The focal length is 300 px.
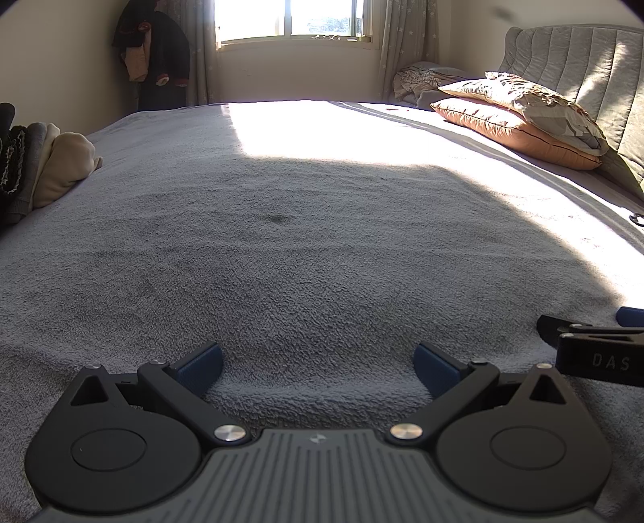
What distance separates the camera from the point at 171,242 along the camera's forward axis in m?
0.225

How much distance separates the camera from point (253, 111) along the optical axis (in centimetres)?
99.4

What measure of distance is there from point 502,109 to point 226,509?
3.363ft

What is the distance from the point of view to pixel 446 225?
0.265m

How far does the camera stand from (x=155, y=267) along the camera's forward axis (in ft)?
0.644

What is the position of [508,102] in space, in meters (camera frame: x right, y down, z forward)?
(0.538, -0.474, 0.614)

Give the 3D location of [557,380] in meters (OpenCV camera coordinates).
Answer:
(0.076, 0.034, 0.068)

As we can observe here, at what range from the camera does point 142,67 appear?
1.525 metres

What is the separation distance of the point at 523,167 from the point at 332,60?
207.7cm

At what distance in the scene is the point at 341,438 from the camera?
0.058m

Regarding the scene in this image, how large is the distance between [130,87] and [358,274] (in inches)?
106.52

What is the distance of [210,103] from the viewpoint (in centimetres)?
205.0

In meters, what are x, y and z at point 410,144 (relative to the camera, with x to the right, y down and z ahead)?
(0.190, -0.260, 0.554)

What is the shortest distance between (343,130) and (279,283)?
57.5cm

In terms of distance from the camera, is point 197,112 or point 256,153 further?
point 197,112

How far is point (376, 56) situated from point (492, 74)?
59.69 inches

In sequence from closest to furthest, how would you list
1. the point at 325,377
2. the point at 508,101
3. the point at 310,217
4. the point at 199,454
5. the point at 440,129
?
the point at 199,454 → the point at 325,377 → the point at 310,217 → the point at 508,101 → the point at 440,129

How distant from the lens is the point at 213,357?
12.7 cm

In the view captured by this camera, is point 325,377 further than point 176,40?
No

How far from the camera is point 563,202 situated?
0.354m

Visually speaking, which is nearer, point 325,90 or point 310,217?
point 310,217

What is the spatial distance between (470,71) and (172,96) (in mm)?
2231

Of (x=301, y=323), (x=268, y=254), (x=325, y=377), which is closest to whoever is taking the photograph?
(x=325, y=377)
